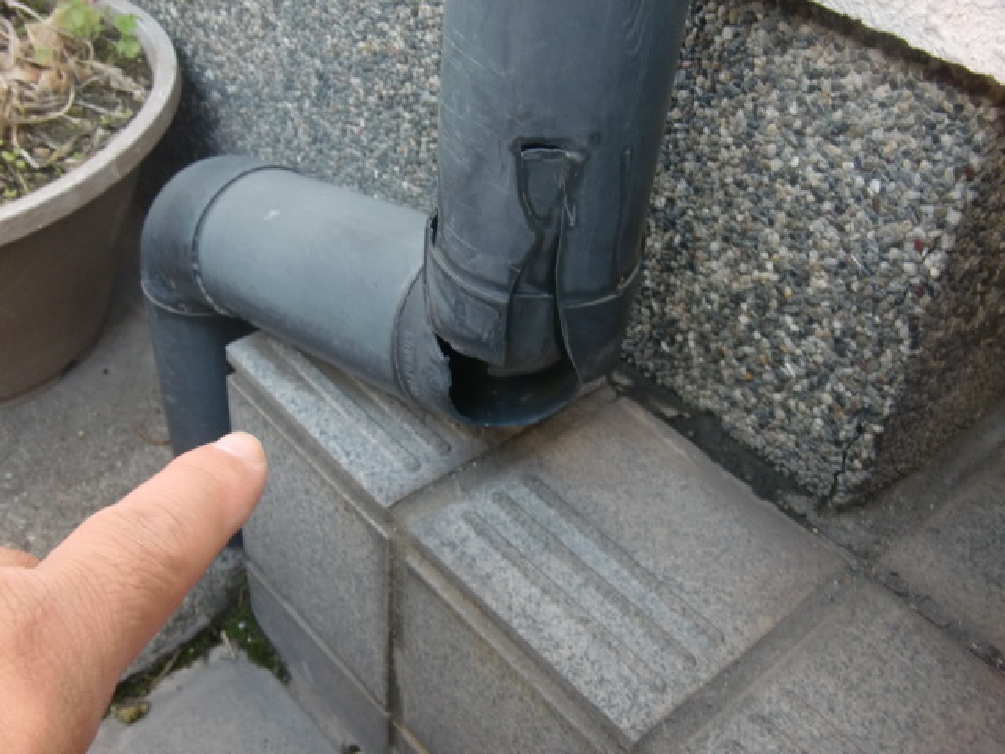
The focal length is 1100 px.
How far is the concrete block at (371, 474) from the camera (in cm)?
67.2
